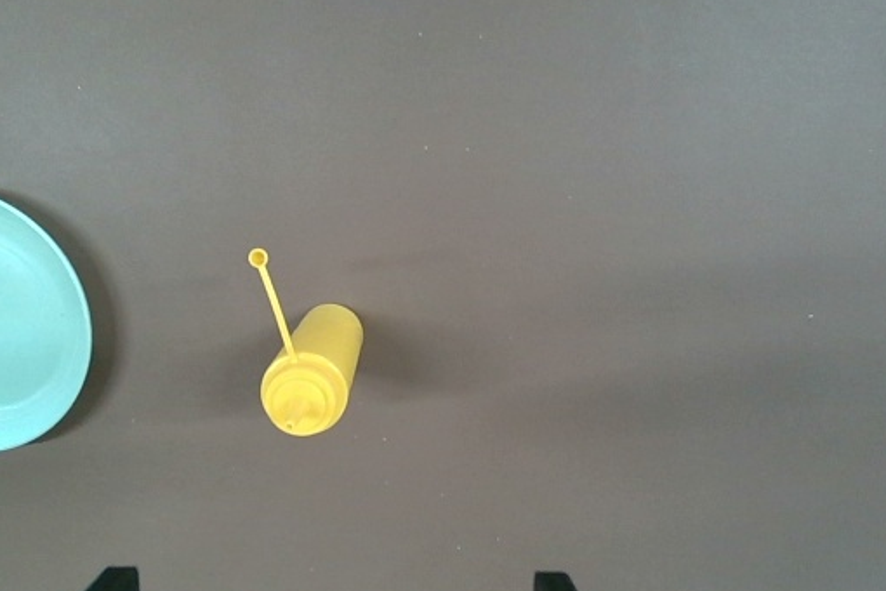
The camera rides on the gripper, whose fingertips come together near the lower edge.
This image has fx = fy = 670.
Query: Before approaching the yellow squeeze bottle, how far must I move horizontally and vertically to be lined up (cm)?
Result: left: 3 centimeters, up: 2 centimeters
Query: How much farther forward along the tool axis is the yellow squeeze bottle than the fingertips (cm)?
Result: 19 centimeters
